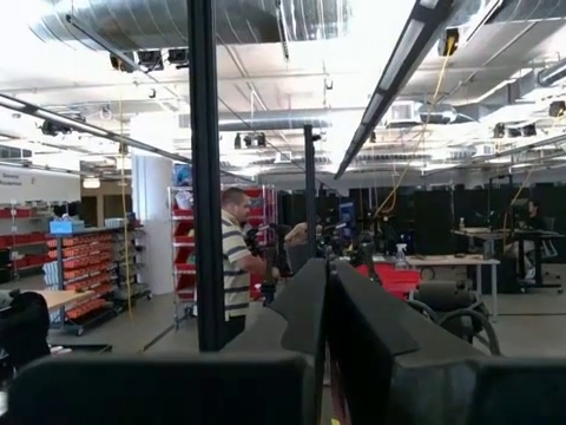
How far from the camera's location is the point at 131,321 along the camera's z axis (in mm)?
4672

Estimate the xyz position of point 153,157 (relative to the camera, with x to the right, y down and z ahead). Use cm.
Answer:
(-174.1, -74.1, 520.9)

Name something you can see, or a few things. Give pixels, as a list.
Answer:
- person (231, 266)

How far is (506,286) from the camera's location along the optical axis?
5.003 meters

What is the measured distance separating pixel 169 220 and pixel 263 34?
311.6 centimetres

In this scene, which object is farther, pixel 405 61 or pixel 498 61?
pixel 498 61

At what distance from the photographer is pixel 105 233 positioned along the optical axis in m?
5.075

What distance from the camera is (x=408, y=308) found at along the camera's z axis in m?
0.075

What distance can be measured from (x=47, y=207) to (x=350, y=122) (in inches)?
161.98

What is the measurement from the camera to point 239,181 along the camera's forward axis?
17.049 feet

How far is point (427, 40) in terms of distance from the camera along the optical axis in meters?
2.292

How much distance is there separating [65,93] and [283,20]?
2.904 m

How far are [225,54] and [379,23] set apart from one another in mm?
1466

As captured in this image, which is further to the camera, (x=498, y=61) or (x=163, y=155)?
(x=163, y=155)

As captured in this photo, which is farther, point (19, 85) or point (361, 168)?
point (361, 168)

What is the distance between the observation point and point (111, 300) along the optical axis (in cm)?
502.5

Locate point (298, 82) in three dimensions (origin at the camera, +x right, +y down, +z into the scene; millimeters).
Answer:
(173, -1399, 4096)

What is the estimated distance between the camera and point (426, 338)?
0.063 m
